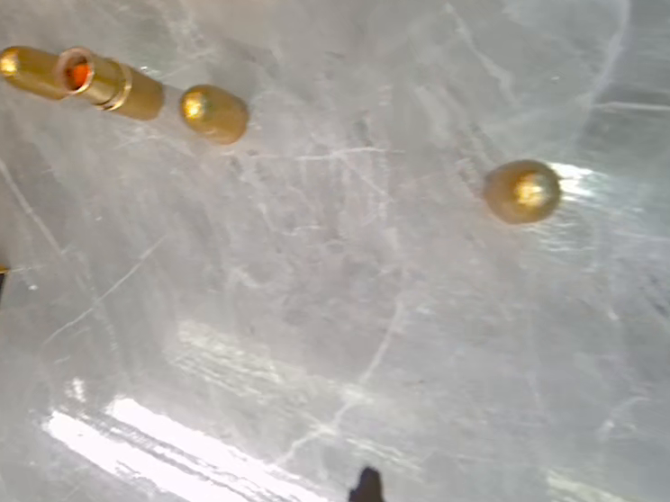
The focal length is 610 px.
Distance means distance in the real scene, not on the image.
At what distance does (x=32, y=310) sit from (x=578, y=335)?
218 mm

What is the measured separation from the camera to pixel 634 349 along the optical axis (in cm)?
23.3

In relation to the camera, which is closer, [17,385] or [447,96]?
[447,96]

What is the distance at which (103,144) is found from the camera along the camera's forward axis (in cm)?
25.6

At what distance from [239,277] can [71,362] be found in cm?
8.9

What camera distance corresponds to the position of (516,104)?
23.4 centimetres

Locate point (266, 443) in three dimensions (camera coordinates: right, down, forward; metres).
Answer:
(-0.030, 0.071, 0.251)

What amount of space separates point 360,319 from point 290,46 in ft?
0.34

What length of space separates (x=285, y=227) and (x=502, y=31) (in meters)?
0.10

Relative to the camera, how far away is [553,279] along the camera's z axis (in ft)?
0.77

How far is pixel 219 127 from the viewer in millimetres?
225

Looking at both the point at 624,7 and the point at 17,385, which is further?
the point at 17,385

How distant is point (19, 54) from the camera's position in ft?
0.73

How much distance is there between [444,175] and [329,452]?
106mm

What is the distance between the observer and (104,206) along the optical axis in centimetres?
25.7

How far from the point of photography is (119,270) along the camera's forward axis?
0.843 feet

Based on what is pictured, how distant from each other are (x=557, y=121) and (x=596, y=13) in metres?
0.04

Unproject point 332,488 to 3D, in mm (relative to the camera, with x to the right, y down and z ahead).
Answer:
(-4, 83, 248)

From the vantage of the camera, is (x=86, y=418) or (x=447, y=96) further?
(x=86, y=418)

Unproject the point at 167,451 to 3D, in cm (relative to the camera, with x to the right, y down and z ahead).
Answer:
(-7.2, 7.9, 25.7)

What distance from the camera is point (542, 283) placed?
0.773 feet
